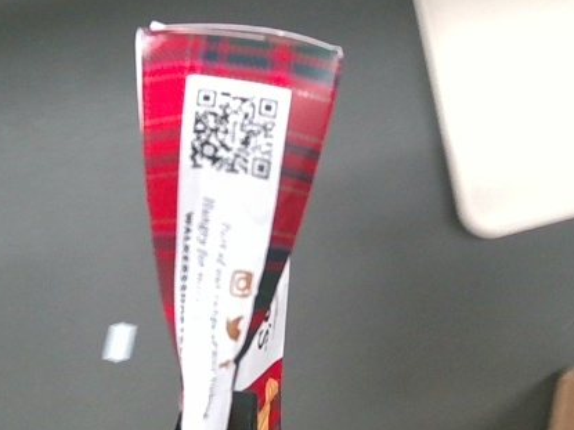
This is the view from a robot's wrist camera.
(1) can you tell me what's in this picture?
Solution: a red tartan package with a white printed label is held up over a dark grey surface, with part of a pale rounded-corner object at the upper right.
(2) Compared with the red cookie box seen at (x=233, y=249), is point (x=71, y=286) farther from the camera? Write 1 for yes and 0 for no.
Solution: 1
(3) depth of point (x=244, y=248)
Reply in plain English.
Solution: Relative to the camera, point (x=244, y=248) sits at a depth of 0.094 m.
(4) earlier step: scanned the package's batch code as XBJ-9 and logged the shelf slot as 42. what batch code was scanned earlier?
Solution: the batch code was XBJ-9.
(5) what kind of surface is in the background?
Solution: a plain dark grey surface
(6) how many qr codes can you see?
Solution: there is one qr code.
